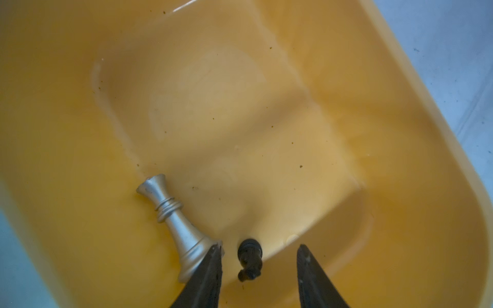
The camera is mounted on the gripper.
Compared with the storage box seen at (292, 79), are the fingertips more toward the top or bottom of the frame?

Bottom

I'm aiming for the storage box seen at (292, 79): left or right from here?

Right

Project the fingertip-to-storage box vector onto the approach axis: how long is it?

7.6 cm

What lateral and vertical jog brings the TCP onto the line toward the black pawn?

Left: 0.2 cm; down: 1.8 cm

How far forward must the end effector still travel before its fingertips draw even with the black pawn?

0.7 cm

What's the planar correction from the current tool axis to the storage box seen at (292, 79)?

Right: 3.0 cm; up: 7.6 cm

